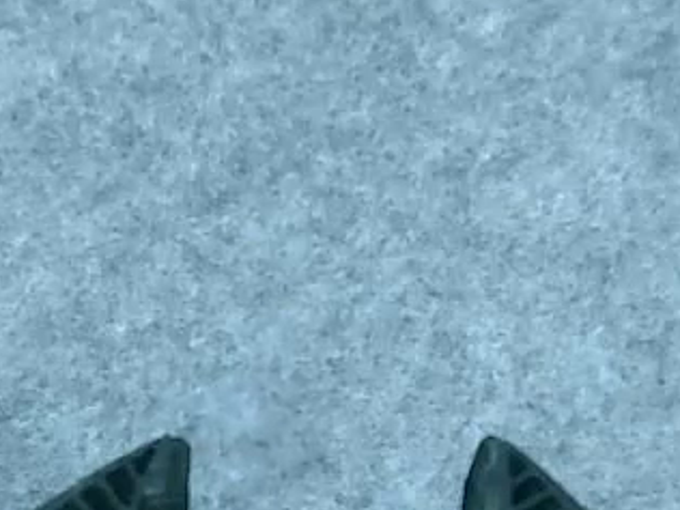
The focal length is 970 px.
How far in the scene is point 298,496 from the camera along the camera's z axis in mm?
167

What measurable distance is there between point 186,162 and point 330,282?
32 mm

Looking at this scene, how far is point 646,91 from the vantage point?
0.16 m

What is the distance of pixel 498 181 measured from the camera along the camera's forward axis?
0.16 m

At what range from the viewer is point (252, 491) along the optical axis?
0.17 metres

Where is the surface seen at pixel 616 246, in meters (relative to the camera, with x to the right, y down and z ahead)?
(0.045, -0.001, 0.165)

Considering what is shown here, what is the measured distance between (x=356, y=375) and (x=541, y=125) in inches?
2.02

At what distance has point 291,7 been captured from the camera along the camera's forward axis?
16.0 centimetres

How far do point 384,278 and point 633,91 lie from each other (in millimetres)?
50

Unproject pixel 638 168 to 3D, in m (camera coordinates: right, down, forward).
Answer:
(0.048, -0.014, 0.164)

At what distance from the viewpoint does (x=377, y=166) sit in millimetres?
163

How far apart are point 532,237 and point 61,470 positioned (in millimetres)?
90

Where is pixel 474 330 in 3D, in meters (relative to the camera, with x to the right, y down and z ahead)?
(0.023, 0.013, 0.166)

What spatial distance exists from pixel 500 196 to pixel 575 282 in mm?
19

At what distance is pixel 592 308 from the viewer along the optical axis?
0.17m

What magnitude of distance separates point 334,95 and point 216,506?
0.07m

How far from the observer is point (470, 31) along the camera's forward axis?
6.34 inches

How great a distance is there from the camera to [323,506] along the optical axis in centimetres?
16.7
